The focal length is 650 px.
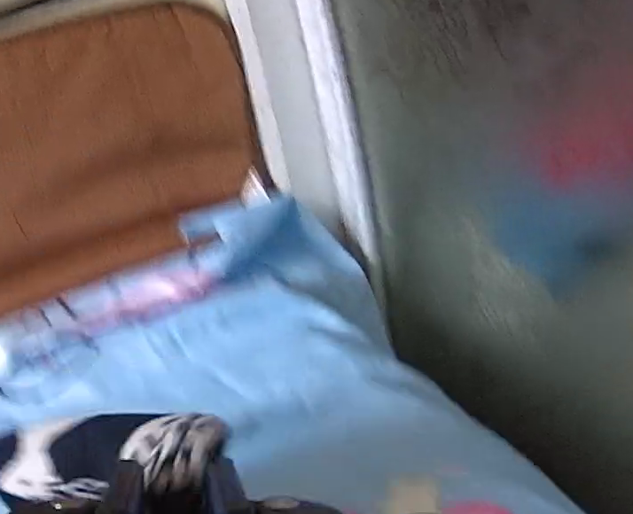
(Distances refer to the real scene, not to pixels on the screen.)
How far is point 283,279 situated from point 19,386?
0.609 ft

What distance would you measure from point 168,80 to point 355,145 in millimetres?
154

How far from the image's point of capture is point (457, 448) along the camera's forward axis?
0.886 ft

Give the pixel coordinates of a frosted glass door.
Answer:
[630, 193]

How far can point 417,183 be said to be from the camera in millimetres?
470

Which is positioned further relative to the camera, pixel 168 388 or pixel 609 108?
pixel 168 388

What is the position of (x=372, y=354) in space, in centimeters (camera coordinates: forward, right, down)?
(36.8, 3.2, 5.4)

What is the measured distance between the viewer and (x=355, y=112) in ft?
1.64

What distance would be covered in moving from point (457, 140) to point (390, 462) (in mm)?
220

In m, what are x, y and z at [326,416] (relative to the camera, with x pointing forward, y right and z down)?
(0.297, 0.006, 0.073)

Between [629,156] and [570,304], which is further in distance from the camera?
[570,304]

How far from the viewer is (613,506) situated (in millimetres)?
362

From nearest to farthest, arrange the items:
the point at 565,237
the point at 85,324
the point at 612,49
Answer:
1. the point at 612,49
2. the point at 565,237
3. the point at 85,324

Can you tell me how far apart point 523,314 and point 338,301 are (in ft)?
0.42

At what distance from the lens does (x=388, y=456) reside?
26.9 cm

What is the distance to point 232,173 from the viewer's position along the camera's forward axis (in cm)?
54.1

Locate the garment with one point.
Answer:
[89,450]

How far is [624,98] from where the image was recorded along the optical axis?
0.28 metres

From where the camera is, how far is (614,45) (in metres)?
0.27
